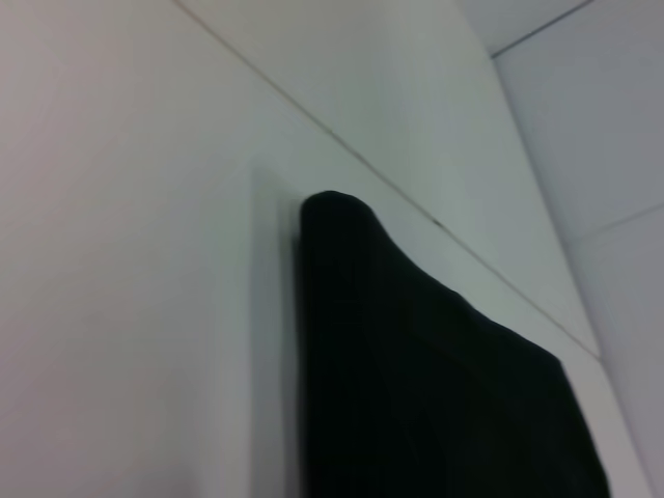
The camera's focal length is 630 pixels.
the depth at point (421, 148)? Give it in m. approximately 0.532 meters
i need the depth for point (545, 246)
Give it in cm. approximately 82.0 centimeters
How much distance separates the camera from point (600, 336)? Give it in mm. approximately 854 millimeters
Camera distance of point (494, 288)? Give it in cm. approximately 55.1 centimeters
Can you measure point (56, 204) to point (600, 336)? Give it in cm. approximately 81.2 centimeters
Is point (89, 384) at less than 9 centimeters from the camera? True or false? false
